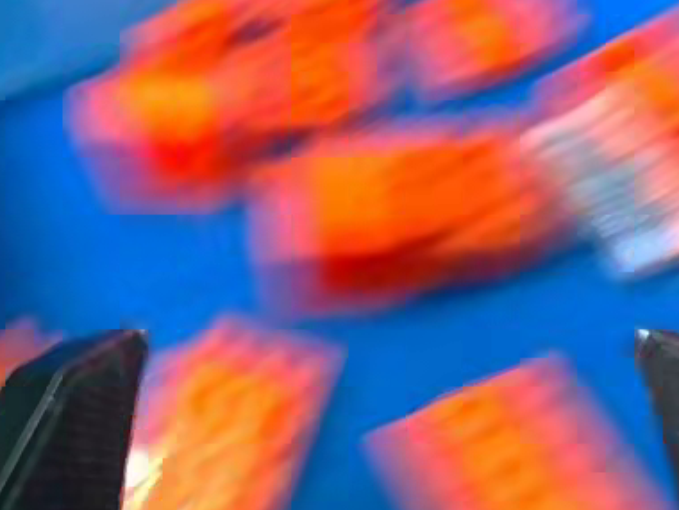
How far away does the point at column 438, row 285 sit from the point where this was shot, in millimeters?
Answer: 178mm
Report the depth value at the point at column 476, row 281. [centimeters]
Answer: 17.9cm
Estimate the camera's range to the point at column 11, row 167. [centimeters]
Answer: 19.9cm
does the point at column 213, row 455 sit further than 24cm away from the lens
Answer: no
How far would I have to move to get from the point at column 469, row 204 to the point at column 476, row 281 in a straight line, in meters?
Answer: 0.019m
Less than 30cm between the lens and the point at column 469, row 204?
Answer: yes
